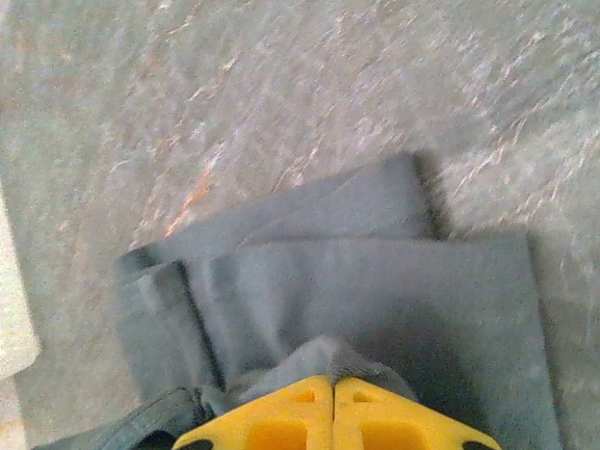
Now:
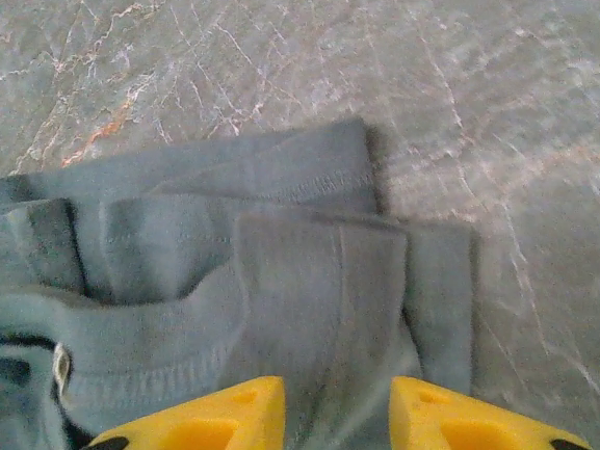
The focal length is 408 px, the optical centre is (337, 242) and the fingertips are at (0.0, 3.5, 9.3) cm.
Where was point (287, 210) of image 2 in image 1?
[357, 244]
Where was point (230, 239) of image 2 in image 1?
[313, 277]
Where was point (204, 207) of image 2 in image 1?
[286, 252]
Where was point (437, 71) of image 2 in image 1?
[464, 89]
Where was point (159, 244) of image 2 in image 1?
[255, 290]
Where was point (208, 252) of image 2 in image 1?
[296, 290]
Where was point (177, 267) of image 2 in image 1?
[272, 309]
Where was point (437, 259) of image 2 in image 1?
[495, 267]
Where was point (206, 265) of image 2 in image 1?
[296, 302]
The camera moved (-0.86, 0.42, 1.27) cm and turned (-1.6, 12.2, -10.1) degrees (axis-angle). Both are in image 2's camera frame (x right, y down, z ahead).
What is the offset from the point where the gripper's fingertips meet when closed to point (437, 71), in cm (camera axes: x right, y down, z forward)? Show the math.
Match in image 1: (464, 89)
Lens distortion: small
Without the rotation = (464, 89) rotated by (1.6, -12.2, 10.1) degrees = (399, 100)
Disparity in x = 399 - 437 = -38 px
Pixels from centre = 399 - 337 = 62 px
Depth = (focal length * move right - pixels from centre * move ahead) / disparity = (408 * (-0.86) - 62 * 1.27) / (-38) = (-350.88 - 78.74) / (-38) = -429.62 / (-38) = 11.3 cm
Right of the camera = (x - centre x) * depth / focal length = (437 - 337) * 11.3 / 408 = 2.8 cm
Down from the camera = (y - centre y) * depth / focal length = (71 - 242) * 11.3 / 408 = -4.7 cm
From the fingertips = (right, down, depth) - fingertips = (2.8, -4.7, 11.3) - (0.0, 3.5, 9.3) = (2.8, -8.2, 2.0) cm
Between the fingers? no
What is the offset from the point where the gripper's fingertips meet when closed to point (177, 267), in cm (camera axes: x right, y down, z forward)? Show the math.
Match in image 1: (272, 309)
Lens distortion: small, but there's too little parallax to triangulate reliably
Estimated depth ~ 14.9 cm
Right of the camera = (x - centre x) * depth / focal length = (177 - 337) * 14.9 / 408 = -5.8 cm
Down from the camera = (y - centre y) * depth / focal length = (267 - 242) * 14.9 / 408 = 0.9 cm
From the fingertips = (right, down, depth) - fingertips = (-5.8, 0.9, 14.9) - (0.0, 3.5, 9.3) = (-5.8, -2.6, 5.6) cm
Between the fingers? no
